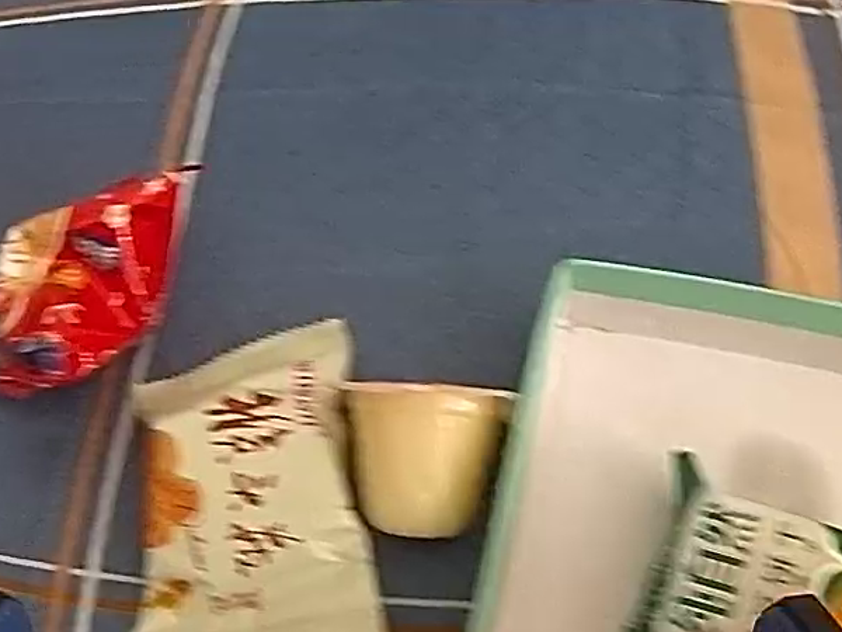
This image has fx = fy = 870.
If the arm swaps the places of the small beige cup located at (x=423, y=458) and the cream packet located at (x=251, y=493), which way does the cream packet located at (x=251, y=493) travel in the image, left or right?
=> right
To push the cream packet located at (x=251, y=493) away from the small beige cup located at (x=423, y=458), should I put my hand on the left or right side of the cream packet located at (x=251, y=493), as seen from the camera?
=> right
